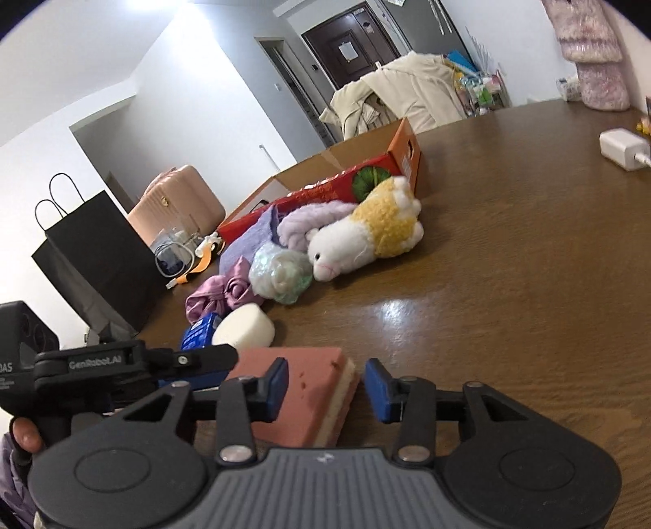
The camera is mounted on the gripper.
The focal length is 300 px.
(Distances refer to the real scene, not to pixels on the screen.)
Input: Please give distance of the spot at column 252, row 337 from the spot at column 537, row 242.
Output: Close to 26.3cm.
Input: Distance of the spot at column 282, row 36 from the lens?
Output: 308.3cm, roughly.
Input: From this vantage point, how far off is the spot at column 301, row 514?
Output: It's 4.0cm away.
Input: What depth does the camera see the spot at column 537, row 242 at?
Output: It's about 19.9cm away.
